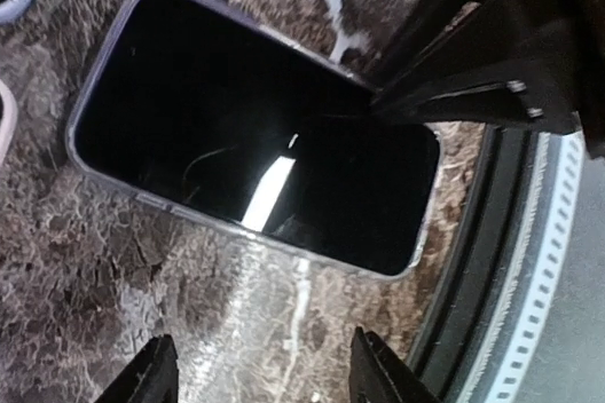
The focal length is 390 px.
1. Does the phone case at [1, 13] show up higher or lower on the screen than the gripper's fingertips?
higher
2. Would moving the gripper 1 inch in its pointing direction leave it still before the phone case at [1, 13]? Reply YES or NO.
YES
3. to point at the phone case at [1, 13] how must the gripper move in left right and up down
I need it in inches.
3.6 inches to the left / 3.3 inches up
